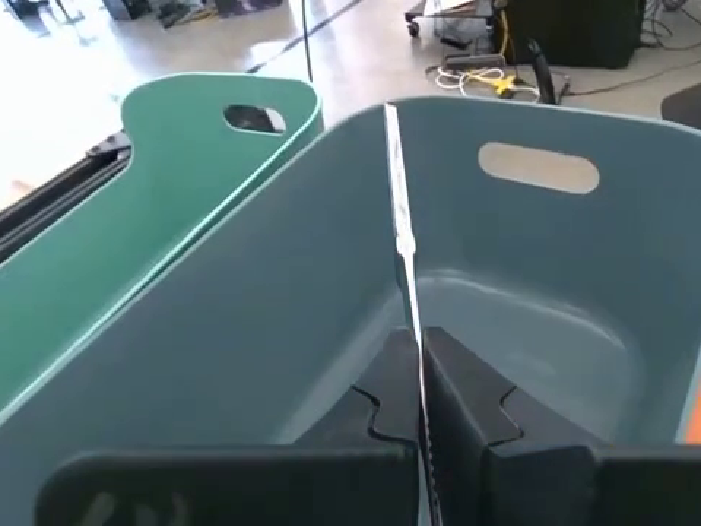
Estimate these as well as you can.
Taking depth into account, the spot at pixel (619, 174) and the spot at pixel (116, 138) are 0.533 metres apart.
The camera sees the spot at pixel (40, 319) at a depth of 0.338 metres.
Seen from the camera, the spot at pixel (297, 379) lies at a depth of 0.262 metres.
